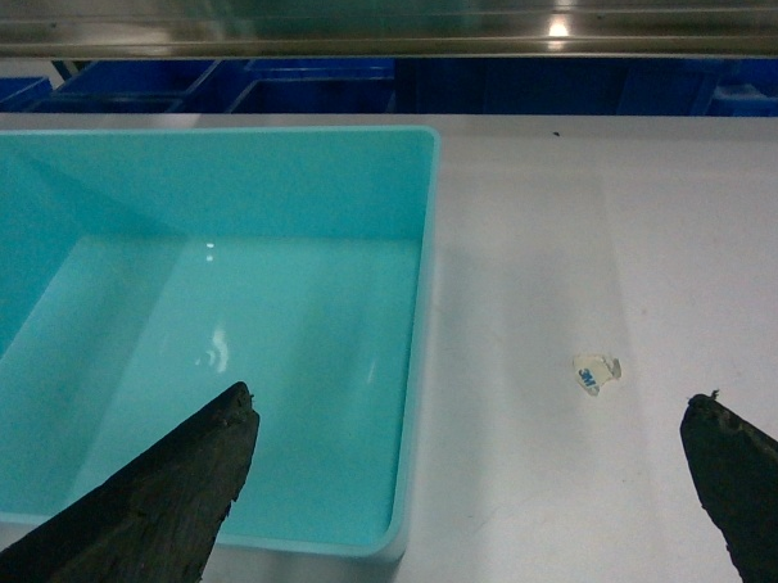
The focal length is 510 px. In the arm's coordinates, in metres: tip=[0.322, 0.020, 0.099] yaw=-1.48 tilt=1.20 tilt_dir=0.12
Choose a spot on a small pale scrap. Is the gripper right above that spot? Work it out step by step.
Small pale scrap: pixel (595, 370)
Where the gripper would land: (466, 576)
Offset right in the picture: about 0.084 m
Offset up in the picture: about 0.114 m
Picture right, in the arm's axes = (cos(yaw), sin(yaw)) = (cos(-1.48), sin(-1.48)) = (0.091, -0.996)
Picture up, in the arm's axes = (-sin(yaw), cos(yaw)) = (0.996, 0.091)
Move = offset right * picture right + offset up * picture up = 0.084 * (0.091, -0.996) + 0.114 * (0.996, 0.091) = (0.121, -0.073) m
New position = tip + move = (0.322, 0.020) + (0.121, -0.073) = (0.443, -0.053) m
Length of the move = sqrt(0.121^2 + (-0.073)^2) = 0.141 m
Lined up (within 0.02 m)? 0.141 >= 0.02, so no
